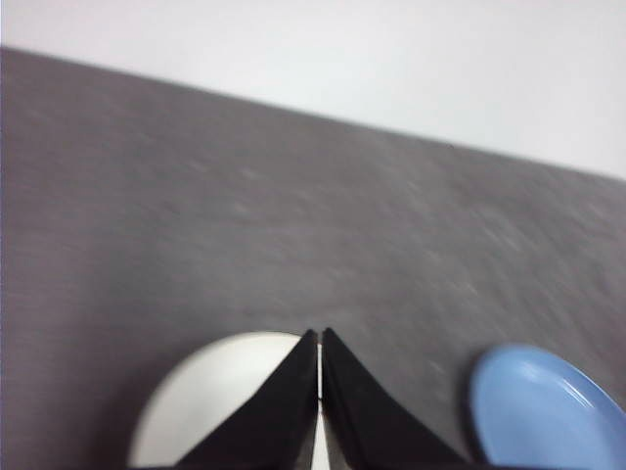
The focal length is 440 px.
Up-down offset from the TCP line to the blue plate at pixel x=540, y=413, per the wrist camera?
A: up by 10.3 inches
B: down by 10.3 inches
=> B
How far should the hand move laterally to line up with the blue plate?
A: left by 8.9 inches
B: right by 8.9 inches
=> B
how far till the fingertips are even with the blue plate
A: 23.9 inches
B: 15.7 inches
C: 10.3 inches
=> C
